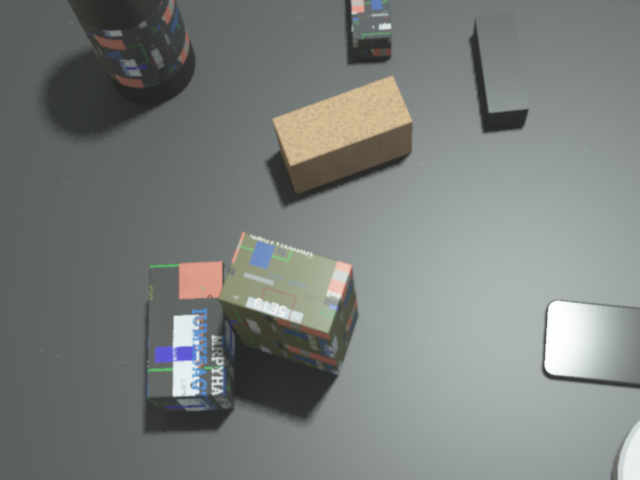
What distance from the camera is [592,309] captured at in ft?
3.504

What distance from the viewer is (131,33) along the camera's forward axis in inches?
40.48

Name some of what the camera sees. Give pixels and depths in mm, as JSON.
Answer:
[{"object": "box", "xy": [189, 338], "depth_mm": 1017}]

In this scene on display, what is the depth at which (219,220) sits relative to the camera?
112.6 cm

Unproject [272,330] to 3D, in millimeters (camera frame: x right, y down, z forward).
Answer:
(-39, 75, 977)

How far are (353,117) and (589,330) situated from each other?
0.286m

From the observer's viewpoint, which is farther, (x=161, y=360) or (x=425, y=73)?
(x=425, y=73)

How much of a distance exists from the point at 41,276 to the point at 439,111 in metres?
0.412

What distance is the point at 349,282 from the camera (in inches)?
37.31

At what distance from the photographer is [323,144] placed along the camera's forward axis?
1.062 metres

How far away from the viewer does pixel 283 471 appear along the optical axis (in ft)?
3.445

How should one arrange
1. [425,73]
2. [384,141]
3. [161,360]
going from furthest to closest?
[425,73], [384,141], [161,360]

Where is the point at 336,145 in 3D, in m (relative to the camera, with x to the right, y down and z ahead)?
(0.015, -0.085, 1.061)

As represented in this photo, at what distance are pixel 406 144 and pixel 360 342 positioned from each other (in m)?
0.191

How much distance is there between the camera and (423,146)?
1.135 meters

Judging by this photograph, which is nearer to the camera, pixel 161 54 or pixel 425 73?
pixel 161 54

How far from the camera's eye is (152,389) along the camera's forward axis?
3.298ft

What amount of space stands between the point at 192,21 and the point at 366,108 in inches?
9.18
